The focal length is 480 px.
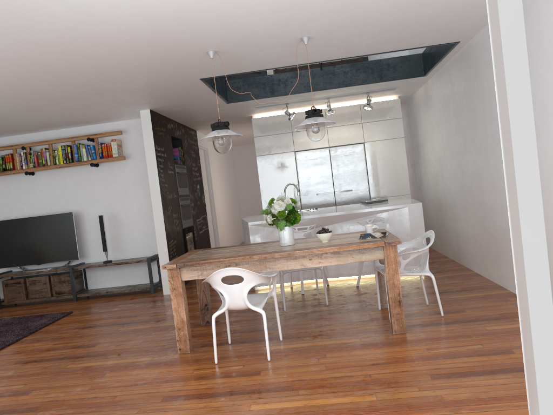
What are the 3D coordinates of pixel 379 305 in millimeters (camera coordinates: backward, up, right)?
(-4453, -906, 962)

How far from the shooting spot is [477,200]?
17.2 ft

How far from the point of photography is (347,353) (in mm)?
3449

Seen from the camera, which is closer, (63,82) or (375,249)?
(375,249)

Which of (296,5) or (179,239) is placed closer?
(296,5)

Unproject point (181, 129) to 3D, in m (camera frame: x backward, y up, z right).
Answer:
(-7.86, 1.28, -1.56)

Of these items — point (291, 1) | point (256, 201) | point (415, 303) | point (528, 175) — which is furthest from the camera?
point (256, 201)

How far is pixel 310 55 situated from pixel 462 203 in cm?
264

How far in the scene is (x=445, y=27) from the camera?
14.2 feet

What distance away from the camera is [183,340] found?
389 centimetres

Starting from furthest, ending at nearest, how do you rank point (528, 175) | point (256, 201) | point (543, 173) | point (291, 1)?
point (256, 201)
point (543, 173)
point (291, 1)
point (528, 175)

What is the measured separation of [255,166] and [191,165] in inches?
170

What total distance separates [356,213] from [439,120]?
1.81 m

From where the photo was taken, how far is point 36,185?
7163 millimetres

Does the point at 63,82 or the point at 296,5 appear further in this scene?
the point at 63,82

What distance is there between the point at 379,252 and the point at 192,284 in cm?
398

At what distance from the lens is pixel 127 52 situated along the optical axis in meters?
3.98

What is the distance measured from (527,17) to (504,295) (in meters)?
2.42

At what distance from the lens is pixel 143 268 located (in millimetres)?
7080

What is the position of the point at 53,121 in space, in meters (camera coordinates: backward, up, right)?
(-6.44, 1.16, -3.00)

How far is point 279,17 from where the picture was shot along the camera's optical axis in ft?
11.7

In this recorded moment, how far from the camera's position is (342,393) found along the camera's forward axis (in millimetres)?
2795

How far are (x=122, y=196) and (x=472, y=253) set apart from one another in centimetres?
484
